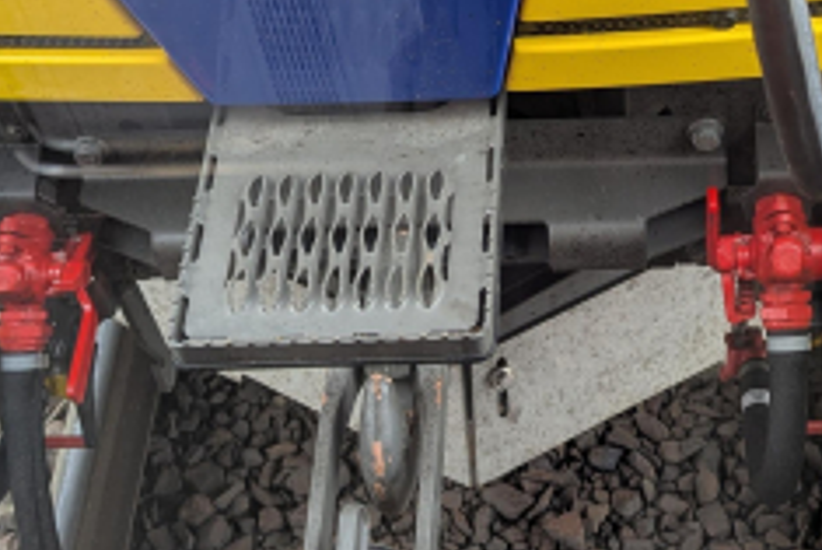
(1) Width across the metal pipe at pixel (106, 166), please.
Solution: ~3 cm
(2) Width across the perforated metal step plate at pixel (344, 239), please.
Solution: ~37 cm
(3) Tell me the distance between the metal pipe at pixel (106, 166) and the perforated metal step plate at pixel (344, 239).
Solution: ~43 cm
